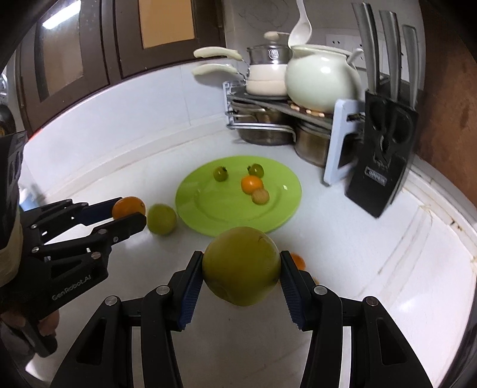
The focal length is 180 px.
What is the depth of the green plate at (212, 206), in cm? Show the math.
Physical span ≈ 21.7 cm
Edge pixels: (175, 200), (301, 190)
Span in the image = √((301 − 175)² + (200 − 190)²) = 126 px
Distance from the camera = focal length × physical span ÷ span in the image = 180 × 21.7 ÷ 126 = 31.0 cm
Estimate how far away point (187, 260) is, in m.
0.240
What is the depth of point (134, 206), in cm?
14.9
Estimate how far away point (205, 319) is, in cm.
17.9
